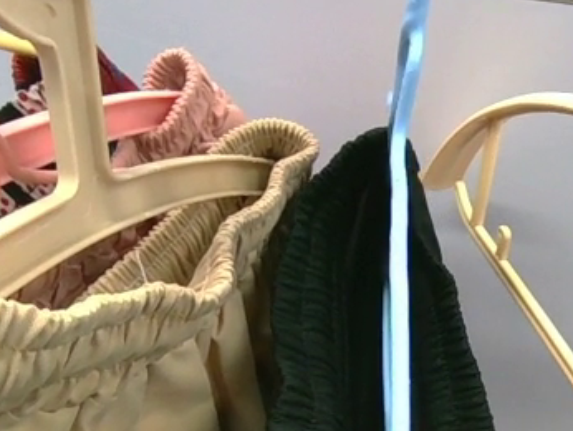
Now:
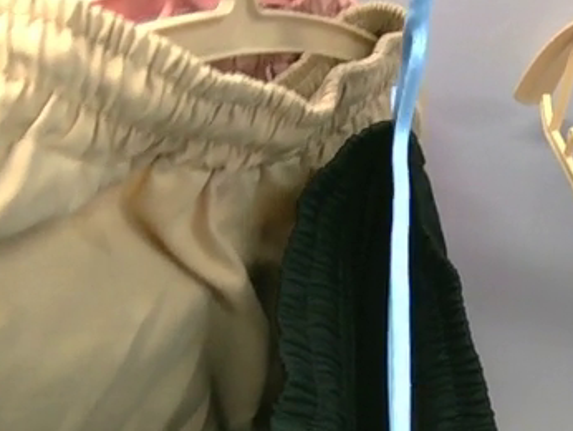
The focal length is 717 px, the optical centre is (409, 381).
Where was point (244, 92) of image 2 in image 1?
[107, 315]
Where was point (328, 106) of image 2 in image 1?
[224, 284]
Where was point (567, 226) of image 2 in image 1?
[505, 311]
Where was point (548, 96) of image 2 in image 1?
[463, 185]
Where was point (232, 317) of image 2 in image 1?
out of view
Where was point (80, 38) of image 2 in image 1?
out of view
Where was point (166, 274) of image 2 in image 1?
out of view
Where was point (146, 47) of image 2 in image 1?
out of view
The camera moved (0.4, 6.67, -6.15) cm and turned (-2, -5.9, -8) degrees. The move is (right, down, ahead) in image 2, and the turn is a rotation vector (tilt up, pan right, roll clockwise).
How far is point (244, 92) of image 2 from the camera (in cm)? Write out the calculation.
Match in image 1: (107, 315)
Lens distortion: small
With the camera's turn undone = (107, 315) rotated by (2, 5.9, 8) degrees = (202, 257)
Parallax in y = 257 − 92 = 165 px
Pixels from centre = 257 − 381 = -124 px
Depth = (focal length × move down − pixels from centre × move ahead) / parallax = (717 × 6.67 − (-124) × (-6.15)) / 165 = (4782.39 − 762.6) / 165 = 4019.79 / 165 = 24.4 cm
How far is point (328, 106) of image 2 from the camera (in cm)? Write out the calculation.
Match in image 1: (224, 284)
Lens distortion: small
With the camera's turn undone = (224, 284) rotated by (2, 5.9, 8) degrees = (317, 241)
Parallax in y = 241 − 106 = 135 px
Pixels from centre = 241 − 381 = -140 px
Depth = (focal length × move down − pixels from centre × move ahead) / parallax = (717 × 6.67 − (-140) × (-6.15)) / 135 = (4782.39 − 861) / 135 = 3921.39 / 135 = 29.0 cm
